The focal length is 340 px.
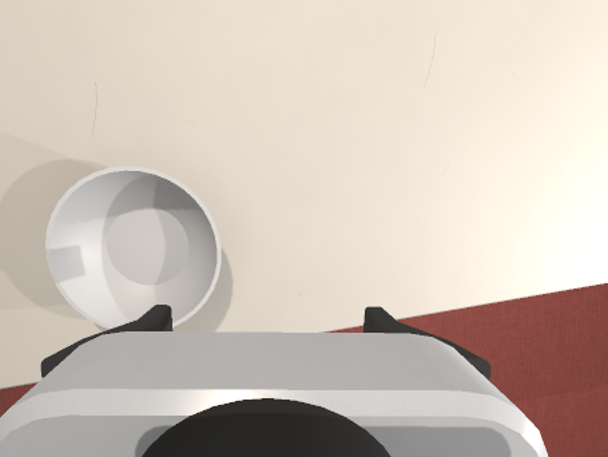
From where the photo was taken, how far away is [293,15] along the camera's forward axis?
257 mm

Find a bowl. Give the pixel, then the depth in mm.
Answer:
(132, 246), 251 mm

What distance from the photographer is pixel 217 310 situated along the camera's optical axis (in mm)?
272

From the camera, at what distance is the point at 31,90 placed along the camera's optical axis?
23.3 cm

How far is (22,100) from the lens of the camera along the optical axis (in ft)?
0.762

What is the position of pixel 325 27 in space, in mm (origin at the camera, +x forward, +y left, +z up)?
(262, -14, 145)

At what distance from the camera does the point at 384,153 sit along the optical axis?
0.280m

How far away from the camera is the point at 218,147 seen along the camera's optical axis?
0.847 ft

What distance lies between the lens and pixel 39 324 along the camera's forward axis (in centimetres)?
24.9

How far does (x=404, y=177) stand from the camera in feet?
0.934
